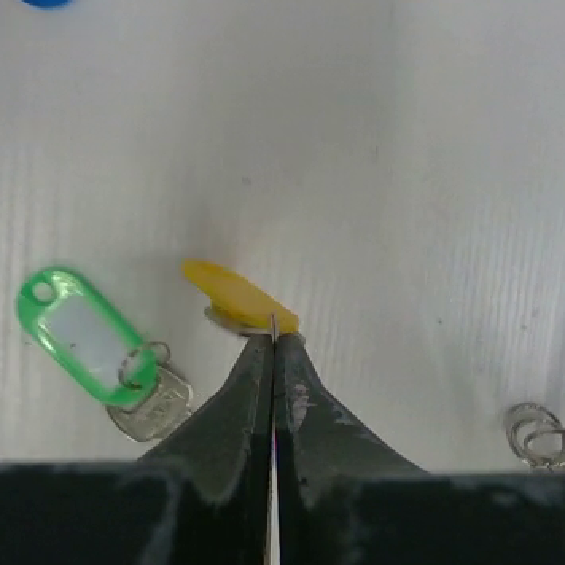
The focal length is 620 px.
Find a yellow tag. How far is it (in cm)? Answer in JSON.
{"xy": [239, 301], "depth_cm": 19.2}
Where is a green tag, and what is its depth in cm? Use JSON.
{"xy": [85, 333], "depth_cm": 18.4}
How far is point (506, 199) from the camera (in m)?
0.215
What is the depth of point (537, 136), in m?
0.215
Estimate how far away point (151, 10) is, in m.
0.179
